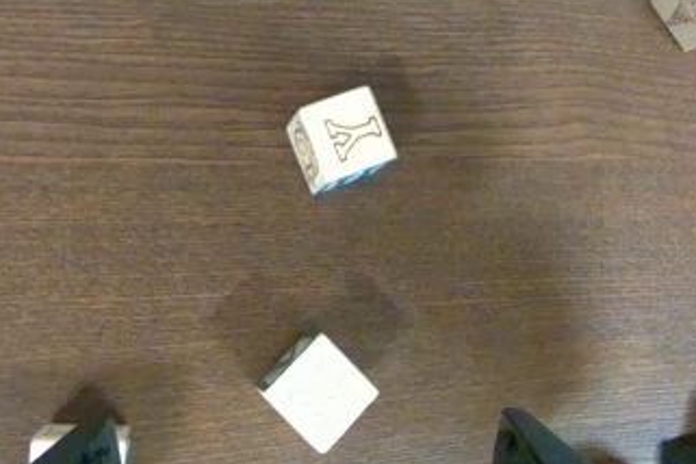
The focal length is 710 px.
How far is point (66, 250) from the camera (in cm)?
27.0
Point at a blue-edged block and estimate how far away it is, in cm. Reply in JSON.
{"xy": [339, 142], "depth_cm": 26.6}
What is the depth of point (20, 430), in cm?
25.6
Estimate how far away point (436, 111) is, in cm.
30.9
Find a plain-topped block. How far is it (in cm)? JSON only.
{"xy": [319, 393], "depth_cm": 24.9}
